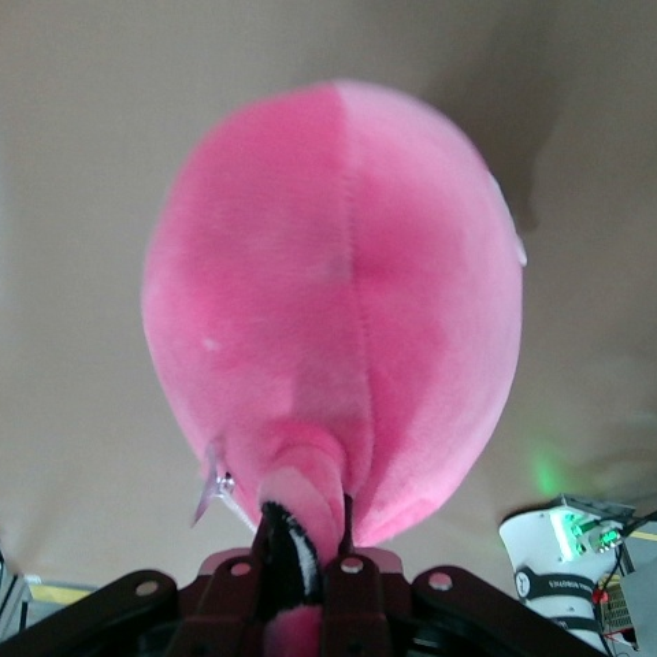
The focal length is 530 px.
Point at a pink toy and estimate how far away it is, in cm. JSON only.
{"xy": [333, 281], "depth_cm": 18.6}
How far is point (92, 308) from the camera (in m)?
0.63
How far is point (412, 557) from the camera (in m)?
1.14
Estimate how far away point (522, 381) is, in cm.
70.8
